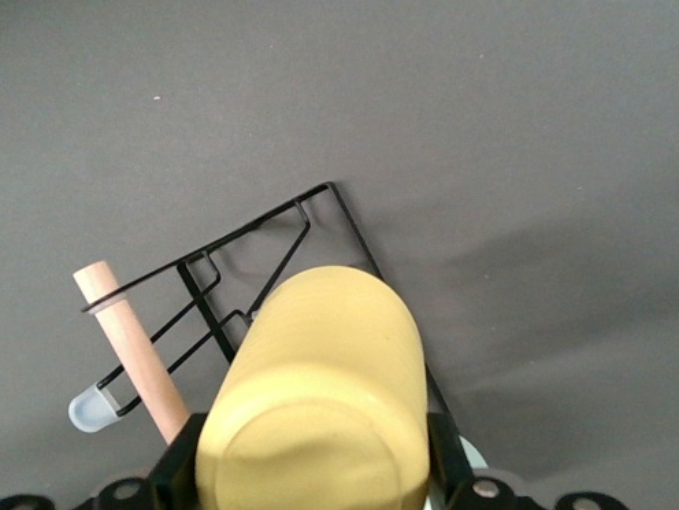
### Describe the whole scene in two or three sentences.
A yellow cup with its rounded base toward the camera fills the lower middle of the view, between black gripper parts. Behind it is a black wire rack with a light wooden rod and a translucent white cap on its left side. The background is a plain grey surface with soft shadows on the right.

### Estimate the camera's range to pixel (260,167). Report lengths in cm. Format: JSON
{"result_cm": 36.9}

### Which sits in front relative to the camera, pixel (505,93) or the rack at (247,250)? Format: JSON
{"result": "pixel (505,93)"}

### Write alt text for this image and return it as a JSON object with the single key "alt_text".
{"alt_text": "A yellow cup in front of a black wire rack with a light wooden rod, seen from above a plain grey surface."}

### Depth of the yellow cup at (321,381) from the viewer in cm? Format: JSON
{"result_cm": 12.3}

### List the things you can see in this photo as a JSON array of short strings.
["yellow cup", "black wire rack", "light wooden rod", "translucent white end cap", "black gripper parts", "grey surface"]

